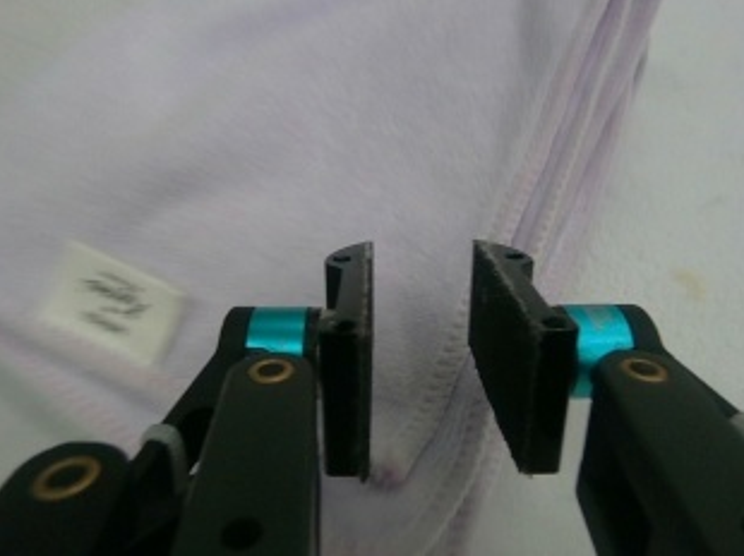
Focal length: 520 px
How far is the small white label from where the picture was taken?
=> 6.4 inches
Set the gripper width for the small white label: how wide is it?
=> 1.1 inches
